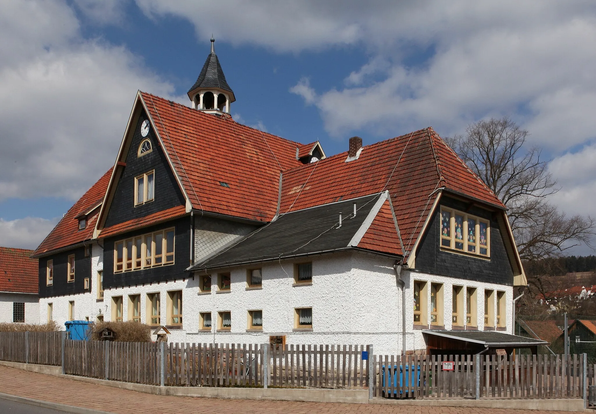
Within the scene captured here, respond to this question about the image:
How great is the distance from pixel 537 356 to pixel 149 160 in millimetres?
18116

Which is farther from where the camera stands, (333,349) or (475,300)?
(475,300)

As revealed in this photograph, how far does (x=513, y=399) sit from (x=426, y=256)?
6350 millimetres

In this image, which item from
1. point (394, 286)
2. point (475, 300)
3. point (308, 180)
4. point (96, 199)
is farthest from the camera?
point (96, 199)

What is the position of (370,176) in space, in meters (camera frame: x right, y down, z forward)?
(2.87, -1.22, 24.75)

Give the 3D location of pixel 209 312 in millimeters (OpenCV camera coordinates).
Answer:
(-3300, 3929, 23266)

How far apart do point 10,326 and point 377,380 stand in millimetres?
17817

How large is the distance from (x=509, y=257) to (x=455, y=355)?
10570 mm

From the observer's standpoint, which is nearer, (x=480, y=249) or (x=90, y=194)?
(x=480, y=249)

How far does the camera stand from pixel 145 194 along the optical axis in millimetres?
27547

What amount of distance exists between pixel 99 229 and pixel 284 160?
32.0 feet

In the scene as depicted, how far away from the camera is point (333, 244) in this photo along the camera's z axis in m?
19.0

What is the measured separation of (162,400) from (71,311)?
20.1 meters

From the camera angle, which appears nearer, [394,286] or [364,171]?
[394,286]

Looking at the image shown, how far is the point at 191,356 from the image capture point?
678 inches

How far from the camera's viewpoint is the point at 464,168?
2402 cm

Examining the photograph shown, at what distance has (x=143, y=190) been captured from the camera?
2777 cm

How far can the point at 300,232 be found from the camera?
22.2 meters

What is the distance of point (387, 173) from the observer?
24.0 metres

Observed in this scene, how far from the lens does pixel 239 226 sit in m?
25.9

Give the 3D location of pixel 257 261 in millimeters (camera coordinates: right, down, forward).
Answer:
(-1349, 1816, 20906)

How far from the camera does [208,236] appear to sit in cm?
2467

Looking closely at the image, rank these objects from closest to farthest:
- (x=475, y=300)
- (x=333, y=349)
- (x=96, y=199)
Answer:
1. (x=333, y=349)
2. (x=475, y=300)
3. (x=96, y=199)
